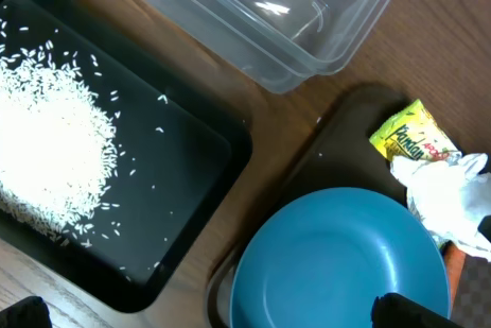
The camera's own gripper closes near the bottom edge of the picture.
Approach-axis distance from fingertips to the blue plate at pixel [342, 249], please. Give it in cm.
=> 21 cm
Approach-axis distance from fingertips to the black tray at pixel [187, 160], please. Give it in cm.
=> 23 cm
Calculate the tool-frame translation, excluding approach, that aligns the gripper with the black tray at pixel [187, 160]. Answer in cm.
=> left by 2 cm, down by 4 cm
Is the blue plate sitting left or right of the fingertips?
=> right
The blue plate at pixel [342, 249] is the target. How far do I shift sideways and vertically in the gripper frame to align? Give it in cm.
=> right by 13 cm, down by 13 cm
